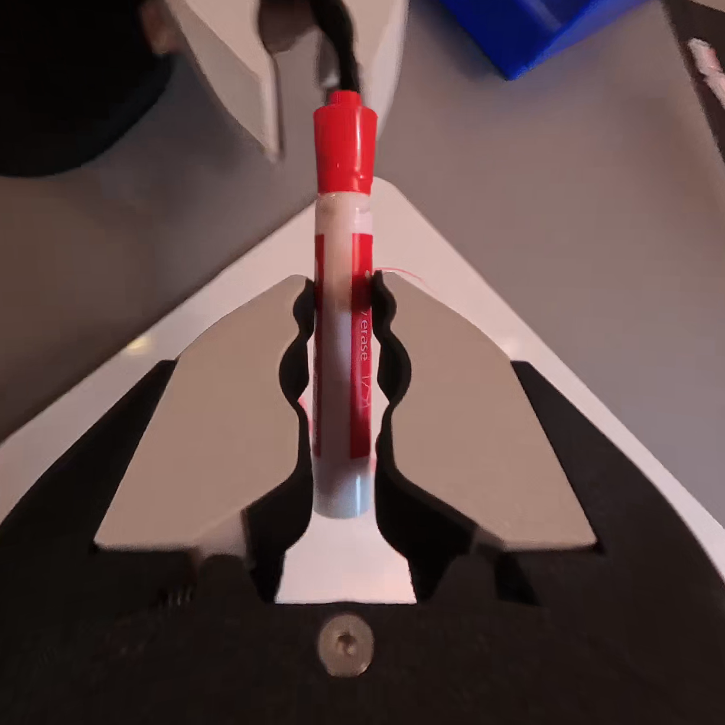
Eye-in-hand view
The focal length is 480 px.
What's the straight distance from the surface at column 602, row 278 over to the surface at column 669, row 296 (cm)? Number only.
5.5
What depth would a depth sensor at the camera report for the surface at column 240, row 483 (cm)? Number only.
7.3
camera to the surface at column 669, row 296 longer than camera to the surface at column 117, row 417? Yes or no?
yes
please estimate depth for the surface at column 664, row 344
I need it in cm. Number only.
30.8
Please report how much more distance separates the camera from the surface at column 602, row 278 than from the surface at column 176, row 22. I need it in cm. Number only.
18.2
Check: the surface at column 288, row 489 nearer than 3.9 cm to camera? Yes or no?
no
